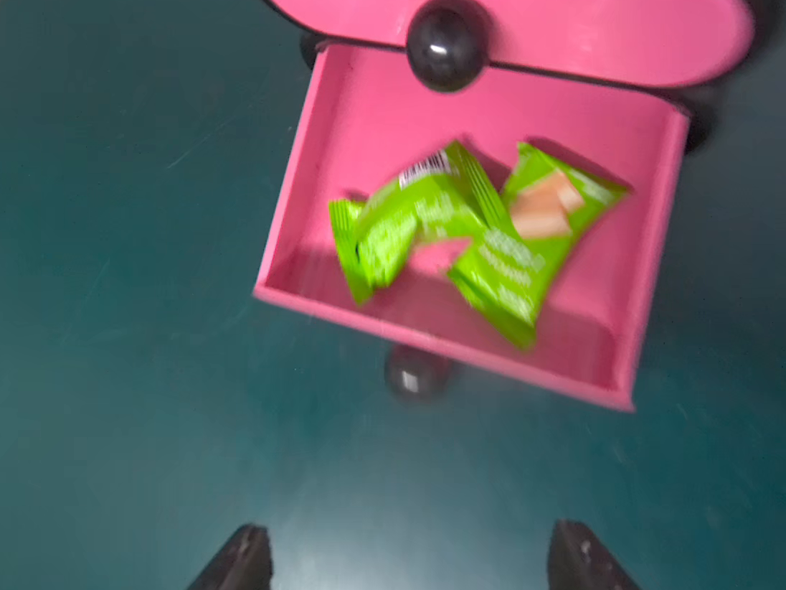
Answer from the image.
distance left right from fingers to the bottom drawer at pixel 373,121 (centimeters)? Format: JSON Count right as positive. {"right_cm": -1.6}
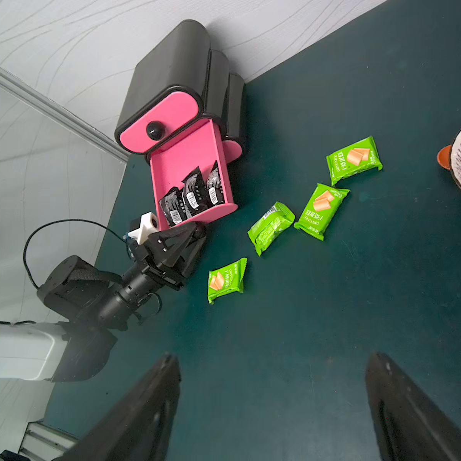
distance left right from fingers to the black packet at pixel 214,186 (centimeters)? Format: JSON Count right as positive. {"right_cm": -9.5}
